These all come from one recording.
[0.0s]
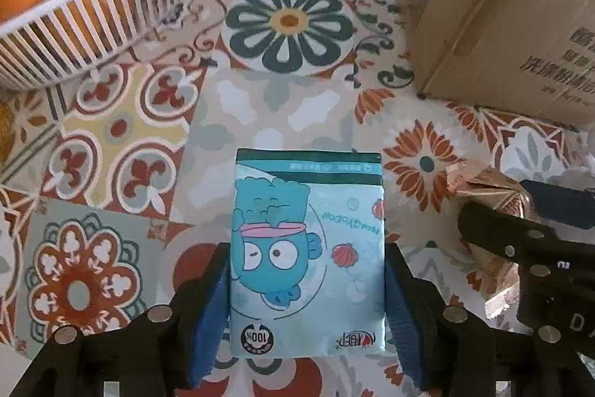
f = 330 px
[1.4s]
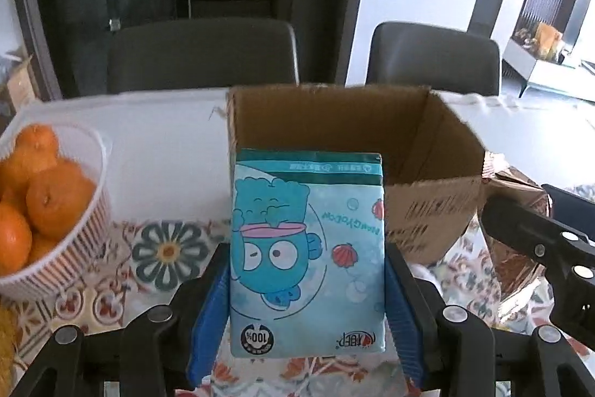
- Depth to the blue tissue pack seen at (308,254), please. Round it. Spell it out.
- Ten centimetres
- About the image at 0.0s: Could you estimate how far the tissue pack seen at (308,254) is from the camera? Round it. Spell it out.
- Ten centimetres
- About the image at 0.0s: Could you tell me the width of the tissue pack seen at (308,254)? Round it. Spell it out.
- Five centimetres
